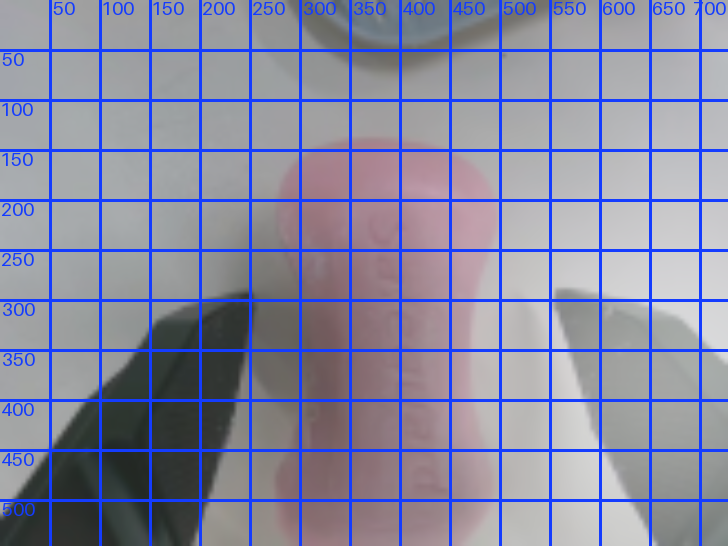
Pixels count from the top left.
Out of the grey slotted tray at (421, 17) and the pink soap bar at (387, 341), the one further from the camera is the grey slotted tray.
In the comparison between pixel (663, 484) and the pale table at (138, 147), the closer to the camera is pixel (663, 484).
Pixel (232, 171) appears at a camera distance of 107 millimetres.
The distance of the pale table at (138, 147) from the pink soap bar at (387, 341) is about 76 millimetres.
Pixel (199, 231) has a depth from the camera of 106 millimetres.
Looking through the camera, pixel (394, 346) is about 79 millimetres away.
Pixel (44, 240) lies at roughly 98 millimetres from the camera.
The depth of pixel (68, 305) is 99 millimetres.
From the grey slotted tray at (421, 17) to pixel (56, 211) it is 99 millimetres.
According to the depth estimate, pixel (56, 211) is 99 millimetres from the camera.
